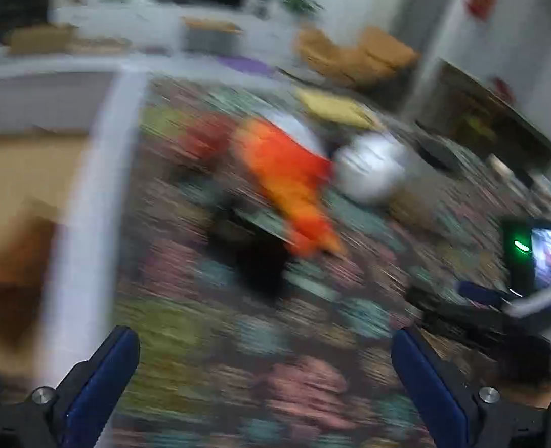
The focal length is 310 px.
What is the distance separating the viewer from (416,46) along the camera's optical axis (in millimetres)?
2272

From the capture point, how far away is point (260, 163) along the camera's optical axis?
0.384 meters

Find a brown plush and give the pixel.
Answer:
(6, 272)

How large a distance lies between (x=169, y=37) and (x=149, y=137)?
2612mm

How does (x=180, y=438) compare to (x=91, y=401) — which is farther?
(x=180, y=438)

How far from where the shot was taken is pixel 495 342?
16.9cm

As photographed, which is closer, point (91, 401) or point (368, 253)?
point (91, 401)

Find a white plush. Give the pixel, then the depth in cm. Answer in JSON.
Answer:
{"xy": [371, 168], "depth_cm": 42.4}

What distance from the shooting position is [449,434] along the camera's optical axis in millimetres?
61

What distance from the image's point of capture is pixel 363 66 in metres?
1.893

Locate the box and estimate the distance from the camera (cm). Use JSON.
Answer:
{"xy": [92, 176], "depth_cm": 19.0}

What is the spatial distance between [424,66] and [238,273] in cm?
287.7

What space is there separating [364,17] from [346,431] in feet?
10.284

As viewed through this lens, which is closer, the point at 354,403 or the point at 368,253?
the point at 354,403

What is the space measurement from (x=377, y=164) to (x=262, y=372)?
0.319 metres

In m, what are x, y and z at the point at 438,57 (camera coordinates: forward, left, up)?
(2.187, -1.435, 1.465)

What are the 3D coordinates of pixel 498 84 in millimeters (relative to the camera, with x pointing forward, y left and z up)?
(1964, -1903, 1207)

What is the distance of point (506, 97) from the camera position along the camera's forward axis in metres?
1.967

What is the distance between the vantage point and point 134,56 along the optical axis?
2.090 m

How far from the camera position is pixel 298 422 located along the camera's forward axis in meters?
0.209
